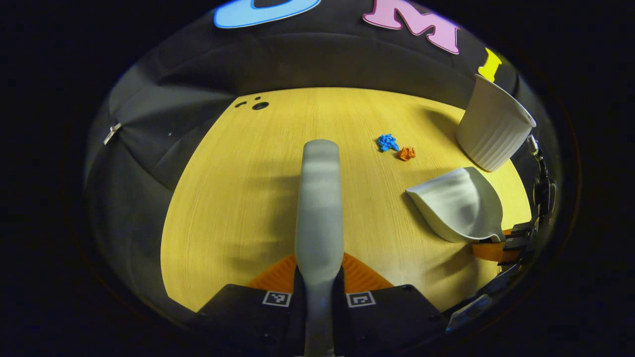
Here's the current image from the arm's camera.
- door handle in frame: no
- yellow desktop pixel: (238,198)
